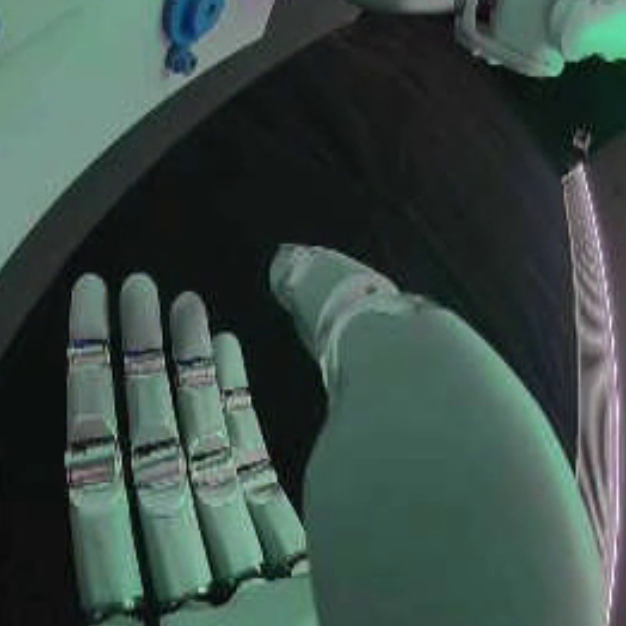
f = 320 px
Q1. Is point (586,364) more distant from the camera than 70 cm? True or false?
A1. True

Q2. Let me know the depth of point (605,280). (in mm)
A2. The camera is 1653 mm from point (605,280).

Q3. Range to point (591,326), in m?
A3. I'd say 1.643 m.

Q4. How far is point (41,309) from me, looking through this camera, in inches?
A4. 9.0 in.

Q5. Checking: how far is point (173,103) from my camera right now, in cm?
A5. That's 31.1 cm.

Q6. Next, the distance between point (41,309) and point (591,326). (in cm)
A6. About 250.5 cm.

